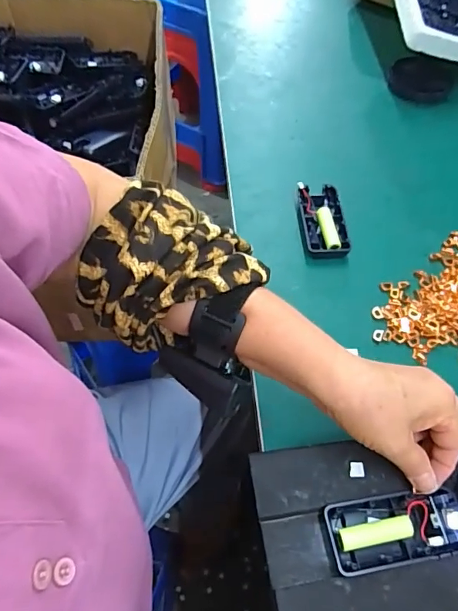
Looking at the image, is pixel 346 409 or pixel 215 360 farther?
pixel 215 360

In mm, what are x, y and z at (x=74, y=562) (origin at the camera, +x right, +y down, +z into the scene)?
(-79, 134, 220)

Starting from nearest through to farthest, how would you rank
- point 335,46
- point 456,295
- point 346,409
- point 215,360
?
point 346,409 < point 215,360 < point 456,295 < point 335,46

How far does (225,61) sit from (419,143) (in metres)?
0.296

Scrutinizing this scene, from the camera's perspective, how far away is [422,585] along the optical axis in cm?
27.7

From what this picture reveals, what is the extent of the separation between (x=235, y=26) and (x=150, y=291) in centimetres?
57.7

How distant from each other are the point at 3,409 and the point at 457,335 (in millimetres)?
380

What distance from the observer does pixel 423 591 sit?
27.5 centimetres

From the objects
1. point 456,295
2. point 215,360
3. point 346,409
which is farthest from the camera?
point 456,295

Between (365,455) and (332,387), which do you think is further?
(365,455)

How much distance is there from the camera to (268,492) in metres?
0.311

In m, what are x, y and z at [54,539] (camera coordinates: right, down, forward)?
(-0.086, 0.118, 0.213)

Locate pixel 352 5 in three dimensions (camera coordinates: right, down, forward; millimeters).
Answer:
(195, -457, 746)

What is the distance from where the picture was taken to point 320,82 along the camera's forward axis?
61.7cm

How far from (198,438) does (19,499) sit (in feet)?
1.388

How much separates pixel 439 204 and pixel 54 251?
0.410m

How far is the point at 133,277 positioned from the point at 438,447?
0.776ft

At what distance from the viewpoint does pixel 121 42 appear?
65.0cm

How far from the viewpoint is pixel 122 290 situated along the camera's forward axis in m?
0.295

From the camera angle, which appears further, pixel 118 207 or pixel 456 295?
pixel 456 295

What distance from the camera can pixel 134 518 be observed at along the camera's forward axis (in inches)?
11.32

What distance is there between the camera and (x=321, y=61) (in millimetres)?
648

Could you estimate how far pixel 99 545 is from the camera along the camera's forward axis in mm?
241
